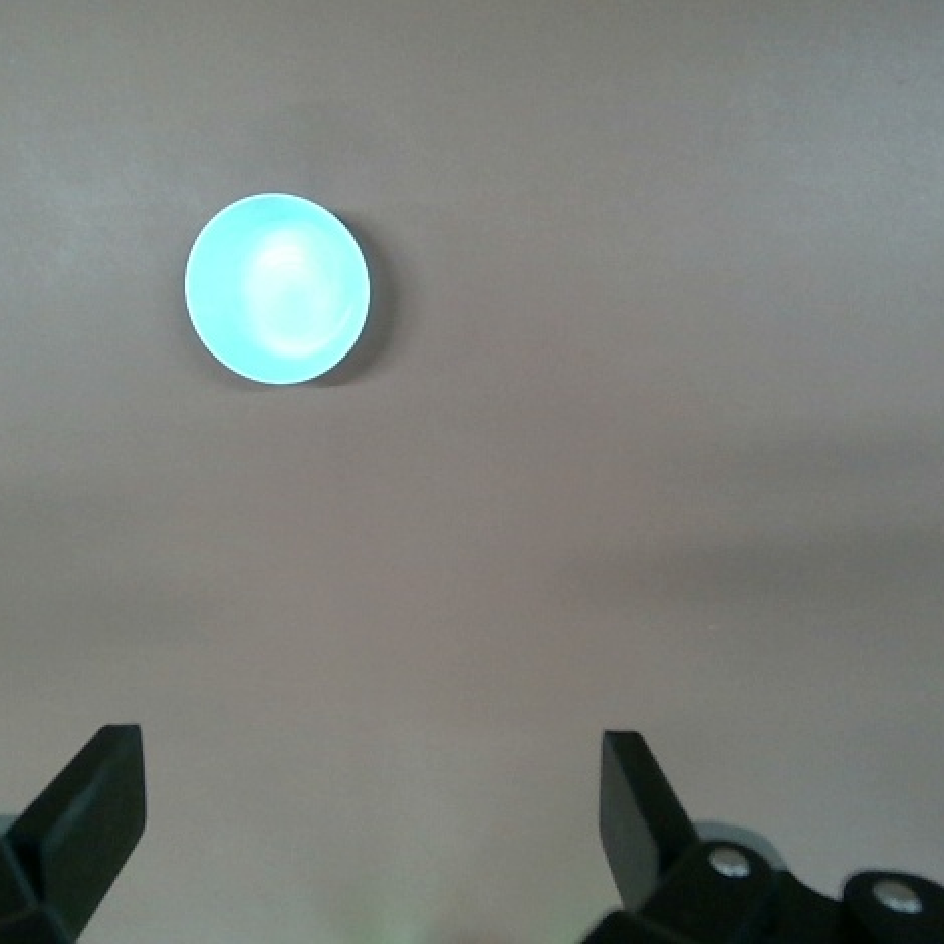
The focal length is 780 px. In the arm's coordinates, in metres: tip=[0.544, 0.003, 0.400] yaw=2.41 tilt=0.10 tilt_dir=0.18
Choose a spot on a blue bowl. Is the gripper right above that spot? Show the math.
Blue bowl: pixel (276, 272)
Spot straight below the gripper: (445, 438)
Gap right in the picture ~ -0.114 m
Gap up in the picture ~ 0.117 m
Picture right, in the arm's axes = (cos(yaw), sin(yaw)) = (cos(2.41), sin(2.41)) = (-0.744, 0.668)
Picture up, in the arm's axes = (-sin(yaw), cos(yaw)) = (-0.668, -0.744)
Move = gap right * picture right + gap up * picture up = -0.114 * (-0.744, 0.668) + 0.117 * (-0.668, -0.744) = (0.007, -0.163) m
Target = tip + move = (0.544, 0.003) + (0.007, -0.163) = (0.551, -0.160) m
Length of the move = sqrt(0.007**2 + (-0.163)**2) = 0.163 m
Lined up (within 0.02 m)? 0.163 >= 0.02, so no
